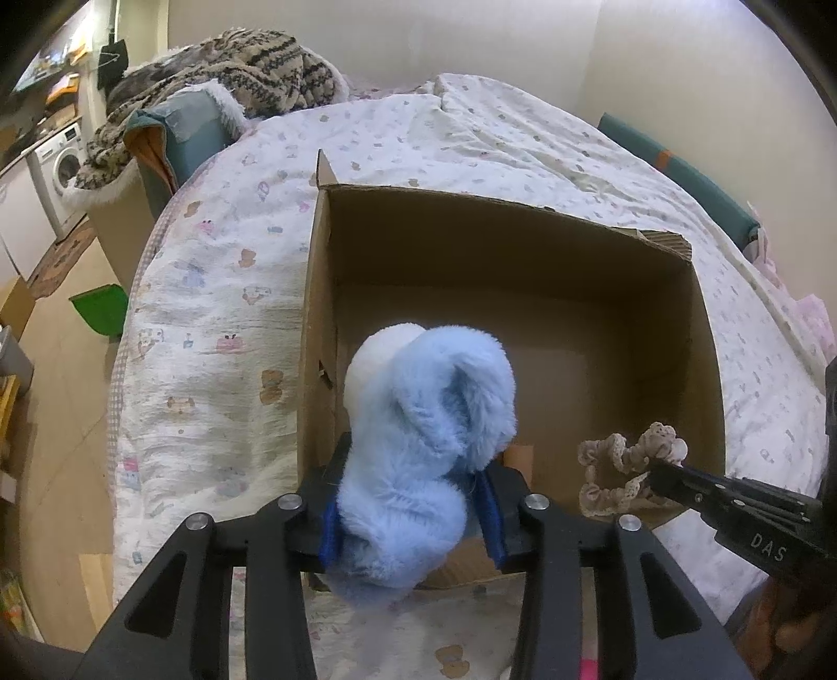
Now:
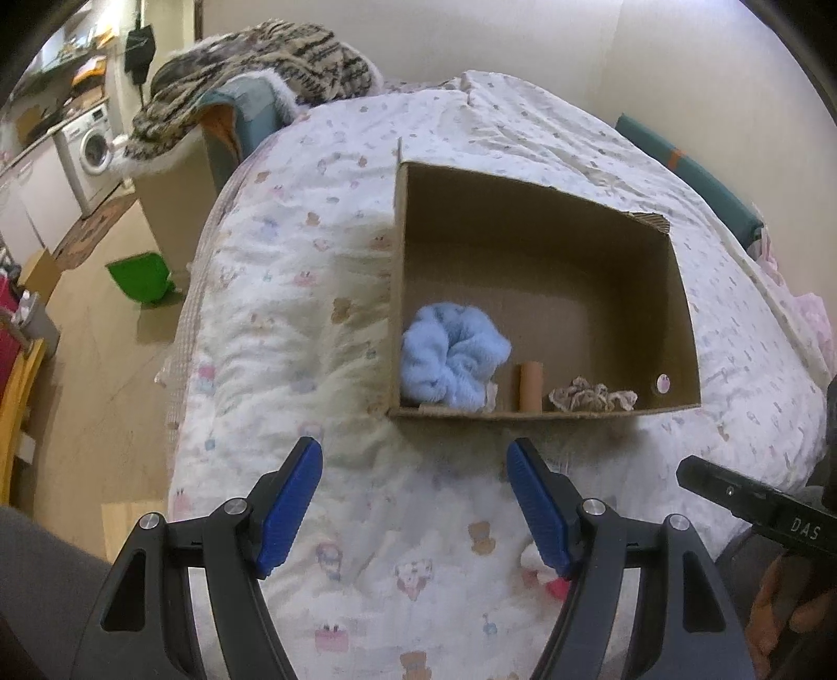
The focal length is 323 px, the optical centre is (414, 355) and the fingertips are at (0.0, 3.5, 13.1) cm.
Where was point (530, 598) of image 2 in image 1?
out of view
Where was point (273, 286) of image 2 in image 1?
[192, 356]
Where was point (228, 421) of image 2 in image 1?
[151, 533]
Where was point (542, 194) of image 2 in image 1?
[518, 215]
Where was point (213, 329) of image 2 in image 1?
[133, 410]
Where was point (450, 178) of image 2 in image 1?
[391, 203]
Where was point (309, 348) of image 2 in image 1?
[236, 436]
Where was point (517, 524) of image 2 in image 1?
[495, 641]
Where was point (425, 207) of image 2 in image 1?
[360, 242]
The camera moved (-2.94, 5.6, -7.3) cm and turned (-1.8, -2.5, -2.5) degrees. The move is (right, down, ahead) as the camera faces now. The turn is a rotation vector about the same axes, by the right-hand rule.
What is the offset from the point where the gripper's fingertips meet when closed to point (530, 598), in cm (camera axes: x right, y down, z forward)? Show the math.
Same point in image 1: out of view, so can't triangulate
Depth by eye ≈ 18.1 cm
Right of the camera ≈ 8.8 cm
Down from the camera ≈ 18.3 cm
Offset = (right, down, depth) - fingertips = (8.8, 18.3, 18.1) - (0.0, 3.5, 13.1) = (8.8, 14.8, 5.0) cm
Would closing now pinch that exact spot? no
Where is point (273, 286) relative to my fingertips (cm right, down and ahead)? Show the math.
Same point in image 1: (192, 356)
Lens distortion: too large to triangulate
Depth by eye ≈ 30.5 cm
Right of the camera ≈ -14.5 cm
Down from the camera ≈ -7.1 cm
Offset = (right, down, depth) - fingertips = (-14.5, -7.1, 30.5) - (0.0, 3.5, 13.1) = (-14.5, -10.6, 17.4) cm
Would closing now pinch that exact spot? no
